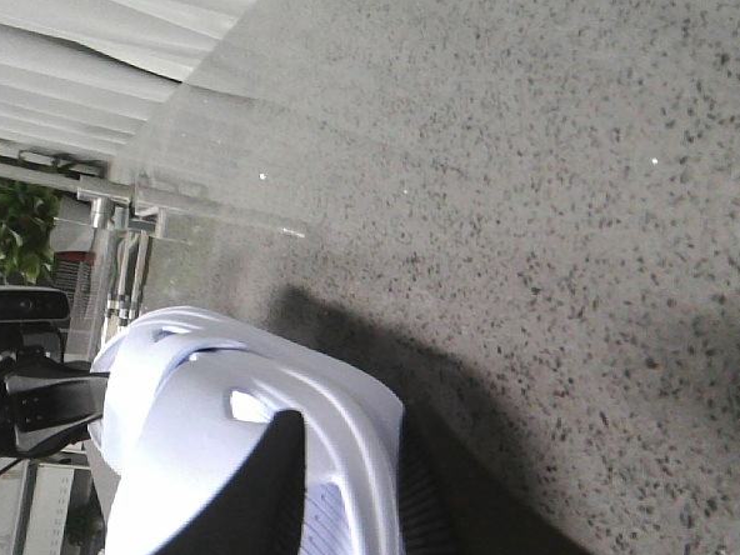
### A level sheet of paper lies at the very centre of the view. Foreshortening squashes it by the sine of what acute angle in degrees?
29°

